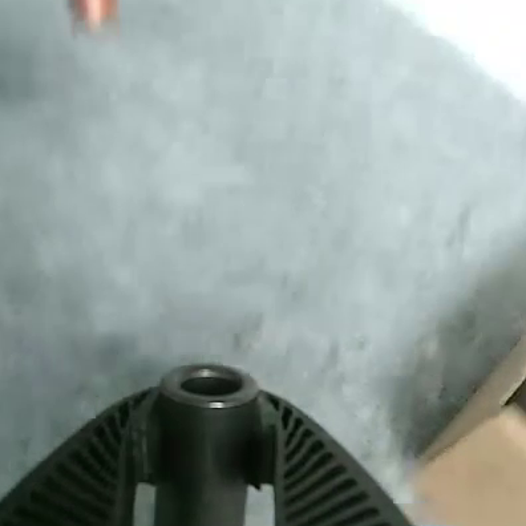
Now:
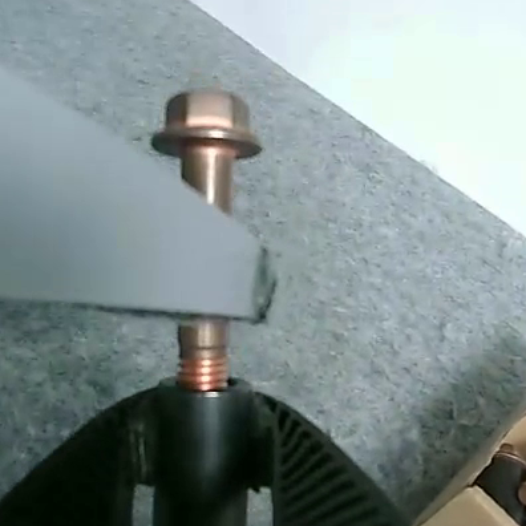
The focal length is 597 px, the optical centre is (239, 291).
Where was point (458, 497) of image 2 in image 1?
[486, 426]
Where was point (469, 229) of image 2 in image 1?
[492, 111]
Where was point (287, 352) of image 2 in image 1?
[285, 261]
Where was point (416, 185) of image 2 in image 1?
[431, 63]
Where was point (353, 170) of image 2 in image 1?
[359, 49]
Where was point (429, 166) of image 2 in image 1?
[446, 41]
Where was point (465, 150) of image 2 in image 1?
[488, 19]
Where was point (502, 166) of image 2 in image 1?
out of view
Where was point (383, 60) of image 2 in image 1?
out of view
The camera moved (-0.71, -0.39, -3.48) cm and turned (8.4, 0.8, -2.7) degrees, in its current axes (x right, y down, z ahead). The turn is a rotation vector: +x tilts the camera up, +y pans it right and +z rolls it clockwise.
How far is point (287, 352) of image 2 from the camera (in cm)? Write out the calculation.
Same point in image 1: (285, 261)
Lens distortion: small
Corrected for the turn = (285, 261) rotated by (-8.4, -0.8, 2.7) degrees = (276, 351)
Parallax in x = 276 - 287 = -11 px
Pixels from centre = 276 - 239 = 37 px
Depth = (focal length * move right - pixels from centre * move ahead) / parallax = (597 * (-0.71) - 37 * (-3.48)) / (-11) = (-423.87 - (-128.76)) / (-11) = -295.11 / (-11) = 26.8 cm
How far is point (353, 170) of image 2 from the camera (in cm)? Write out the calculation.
Same point in image 1: (359, 49)
Lens distortion: small
Corrected for the turn = (359, 49) rotated by (-8.4, -0.8, 2.7) degrees = (354, 152)
Parallax in y = 152 - 170 = -18 px
Pixels from centre = 152 - 291 = -139 px
Depth = (focal length * move down - pixels from centre * move ahead) / parallax = (597 * (-0.39) - (-139) * (-3.48)) / (-18) = (-232.83 - 483.72) / (-18) = -716.55 / (-18) = 39.8 cm
